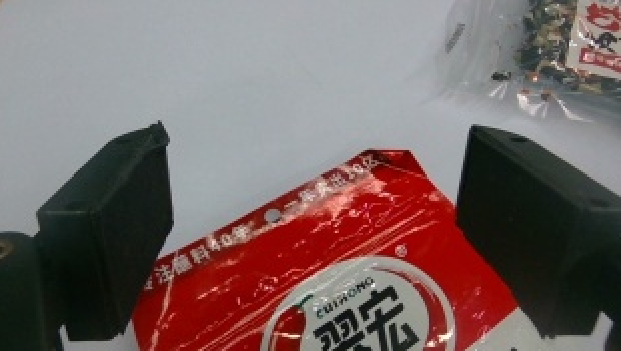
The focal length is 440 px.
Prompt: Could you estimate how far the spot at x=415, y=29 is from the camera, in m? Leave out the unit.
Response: 0.299

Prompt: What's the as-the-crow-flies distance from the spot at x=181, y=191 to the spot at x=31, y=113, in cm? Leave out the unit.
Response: 11.1

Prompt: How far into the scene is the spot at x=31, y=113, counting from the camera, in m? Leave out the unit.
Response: 0.247

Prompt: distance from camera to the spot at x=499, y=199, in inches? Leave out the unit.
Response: 3.8

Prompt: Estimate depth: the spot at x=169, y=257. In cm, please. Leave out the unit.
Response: 18.9

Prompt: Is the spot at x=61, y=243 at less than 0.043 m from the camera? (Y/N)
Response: N

